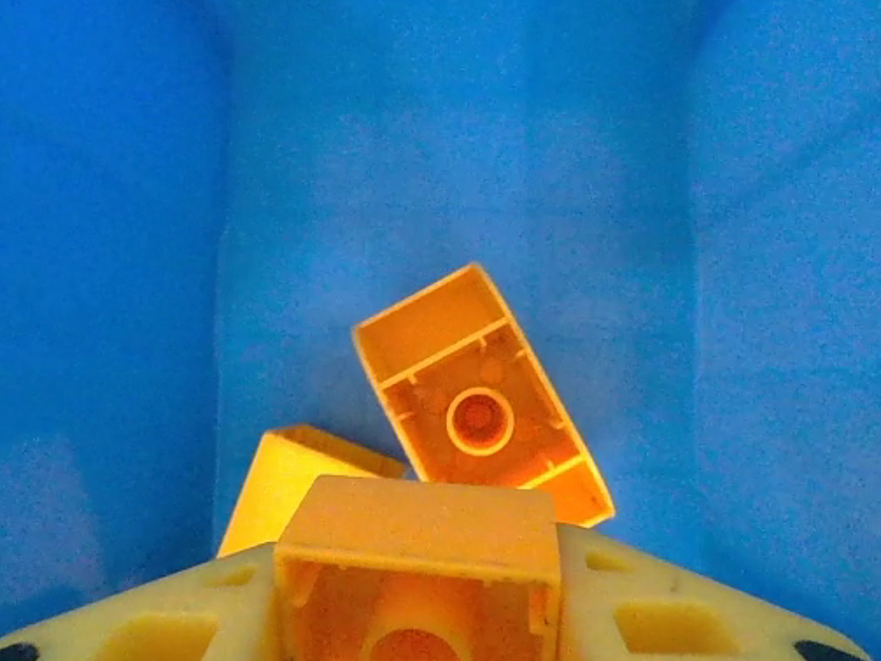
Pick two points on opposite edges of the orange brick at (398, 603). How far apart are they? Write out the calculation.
True size: about 3.1 cm
Edge pixels: (275, 603), (559, 603)
Apparent size = 559 - 275 = 284 px
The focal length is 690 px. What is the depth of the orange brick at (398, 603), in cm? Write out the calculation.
Depth = focal length * true size / apparent size = 690 * 3.1 / 284 = 7.5 cm
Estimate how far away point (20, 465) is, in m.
0.106
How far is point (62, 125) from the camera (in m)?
0.117
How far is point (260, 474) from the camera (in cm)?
14.9
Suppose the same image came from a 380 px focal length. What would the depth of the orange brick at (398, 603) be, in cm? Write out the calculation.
Depth = focal length * true size / apparent size = 380 * 3.1 / 284 = 4.1 cm
